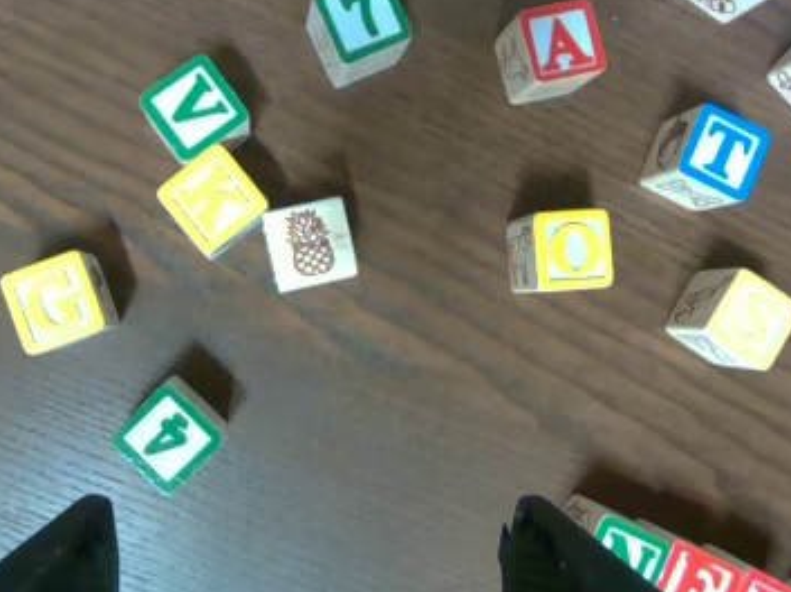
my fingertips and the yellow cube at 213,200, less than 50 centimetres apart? Yes
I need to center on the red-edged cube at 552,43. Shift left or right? Right
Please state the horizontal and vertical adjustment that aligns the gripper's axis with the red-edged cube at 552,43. Right: 9 centimetres, up: 3 centimetres
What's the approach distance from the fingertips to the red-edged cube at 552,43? 22 centimetres
